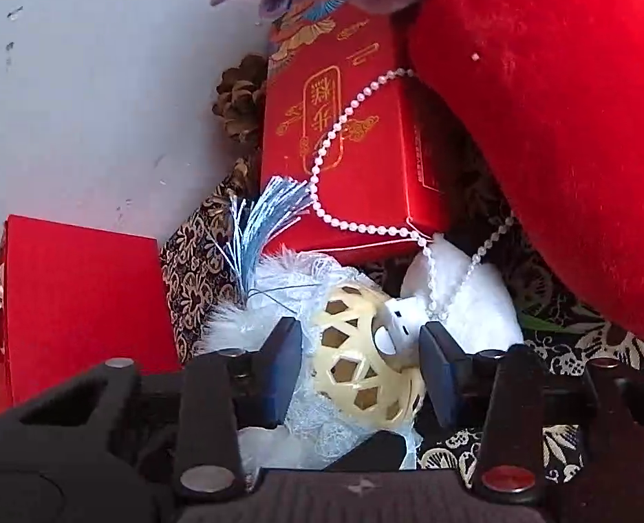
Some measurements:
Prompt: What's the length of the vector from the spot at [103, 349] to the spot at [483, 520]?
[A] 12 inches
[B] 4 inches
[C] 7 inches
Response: [A] 12 inches

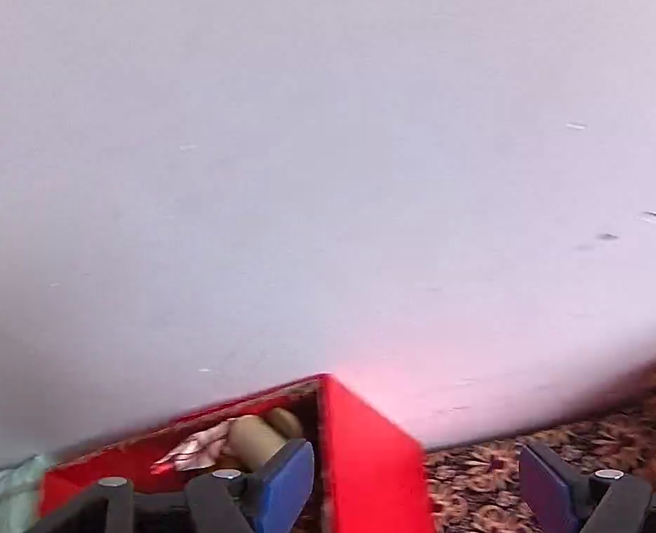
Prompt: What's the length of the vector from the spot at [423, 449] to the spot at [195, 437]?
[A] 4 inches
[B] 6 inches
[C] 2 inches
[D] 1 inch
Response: [B] 6 inches

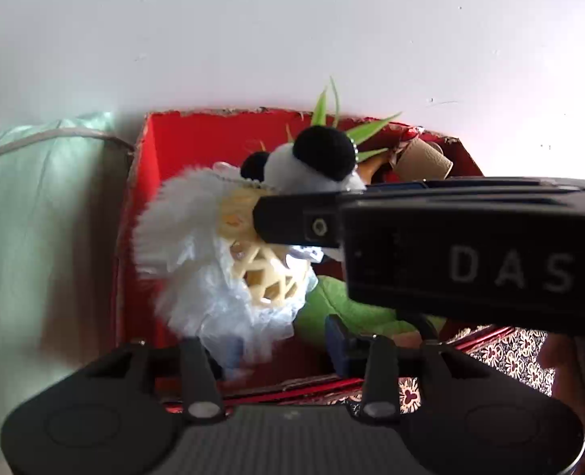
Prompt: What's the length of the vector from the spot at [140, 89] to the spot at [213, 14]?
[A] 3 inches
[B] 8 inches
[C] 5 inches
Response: [A] 3 inches

